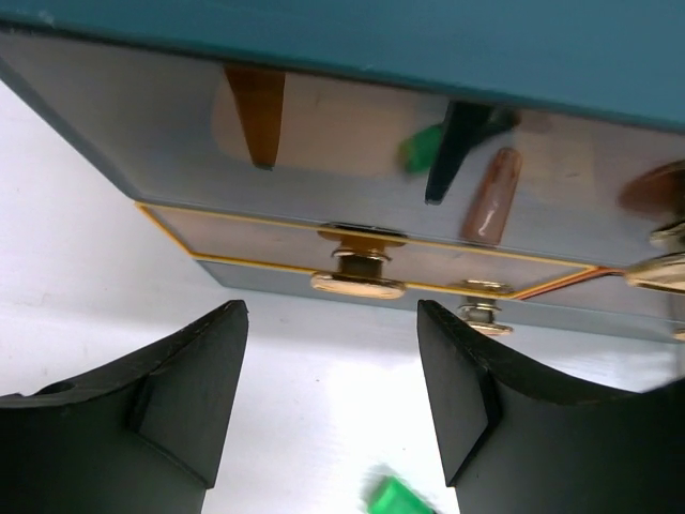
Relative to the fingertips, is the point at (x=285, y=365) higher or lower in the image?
lower
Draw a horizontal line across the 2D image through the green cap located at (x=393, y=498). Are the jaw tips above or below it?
above
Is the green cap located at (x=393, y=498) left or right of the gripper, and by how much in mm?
35 mm right
